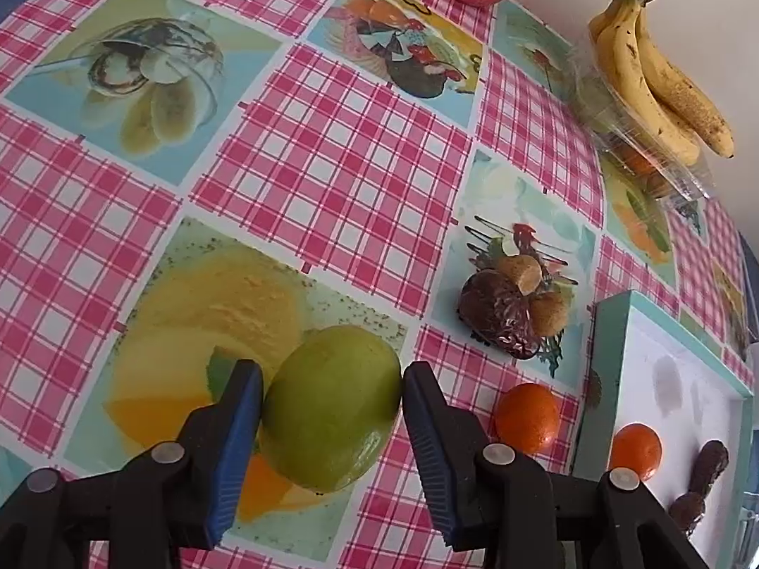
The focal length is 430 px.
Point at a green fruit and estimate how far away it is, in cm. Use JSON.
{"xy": [329, 411], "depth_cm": 10.9}
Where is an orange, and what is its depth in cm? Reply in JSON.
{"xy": [525, 417], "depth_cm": 17.5}
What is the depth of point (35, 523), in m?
0.05
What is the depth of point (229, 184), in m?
0.19
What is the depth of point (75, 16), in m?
0.20
